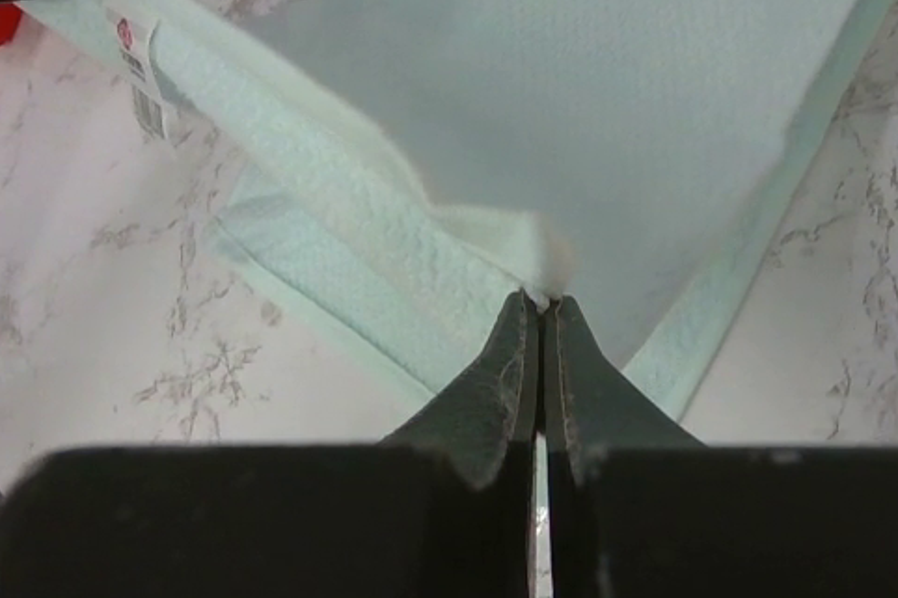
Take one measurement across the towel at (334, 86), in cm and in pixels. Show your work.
Actual size ≈ 24.7 cm
Opposite edges: (73, 40), (803, 170)
Size in the image = sqrt((803 - 73)^2 + (170 - 40)^2) = 741 px
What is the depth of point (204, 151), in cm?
36.2
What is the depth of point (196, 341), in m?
0.342
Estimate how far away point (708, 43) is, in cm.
25.2
